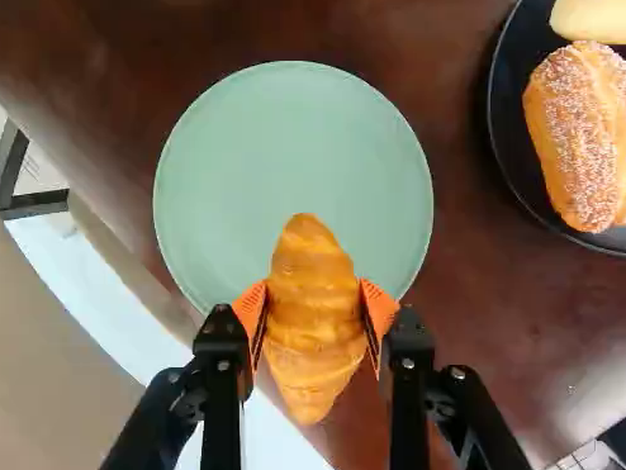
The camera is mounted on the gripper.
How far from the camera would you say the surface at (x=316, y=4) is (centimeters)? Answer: 27.2
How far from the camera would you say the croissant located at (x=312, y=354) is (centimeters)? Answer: 16.6
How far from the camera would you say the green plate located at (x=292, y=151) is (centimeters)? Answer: 27.9
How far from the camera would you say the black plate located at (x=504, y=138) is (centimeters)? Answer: 25.0
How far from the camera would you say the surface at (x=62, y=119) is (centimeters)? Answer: 31.5
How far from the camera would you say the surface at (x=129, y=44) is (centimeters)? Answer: 29.8
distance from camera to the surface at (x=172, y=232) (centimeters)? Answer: 29.6
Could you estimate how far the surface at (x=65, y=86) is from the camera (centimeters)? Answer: 31.2
